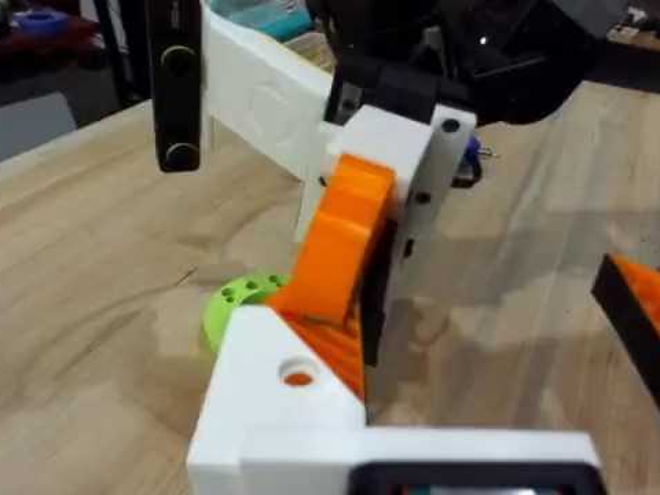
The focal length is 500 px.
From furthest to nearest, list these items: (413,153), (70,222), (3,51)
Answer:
(3,51)
(70,222)
(413,153)

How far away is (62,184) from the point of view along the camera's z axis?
55.6 cm

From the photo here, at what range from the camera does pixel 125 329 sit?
15.30 inches

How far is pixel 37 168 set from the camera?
586 mm

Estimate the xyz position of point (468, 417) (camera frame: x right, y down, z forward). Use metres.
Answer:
(0.091, 0.112, 0.325)

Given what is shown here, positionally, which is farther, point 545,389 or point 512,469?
point 545,389

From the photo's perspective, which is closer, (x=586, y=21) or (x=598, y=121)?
(x=586, y=21)

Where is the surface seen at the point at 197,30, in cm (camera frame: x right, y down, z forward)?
(-6.9, -11.3, 26.8)

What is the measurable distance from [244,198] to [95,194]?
155 millimetres

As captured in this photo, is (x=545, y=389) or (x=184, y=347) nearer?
(x=545, y=389)

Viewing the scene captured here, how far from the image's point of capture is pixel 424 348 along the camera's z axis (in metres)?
0.37

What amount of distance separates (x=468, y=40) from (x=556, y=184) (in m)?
0.37

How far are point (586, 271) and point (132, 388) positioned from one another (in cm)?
38.7

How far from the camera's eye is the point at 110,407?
1.096ft

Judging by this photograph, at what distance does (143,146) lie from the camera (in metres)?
0.63

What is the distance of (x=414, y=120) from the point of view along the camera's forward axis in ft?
0.70

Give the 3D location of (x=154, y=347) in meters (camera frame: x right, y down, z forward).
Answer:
(-0.128, 0.073, 0.375)

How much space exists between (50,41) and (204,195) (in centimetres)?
122.3

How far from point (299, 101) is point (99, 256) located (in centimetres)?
29.6

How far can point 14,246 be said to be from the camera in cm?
47.0

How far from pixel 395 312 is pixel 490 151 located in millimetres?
328

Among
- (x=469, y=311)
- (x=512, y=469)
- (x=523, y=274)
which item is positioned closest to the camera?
(x=512, y=469)

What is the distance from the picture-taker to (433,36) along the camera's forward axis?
10.21 inches
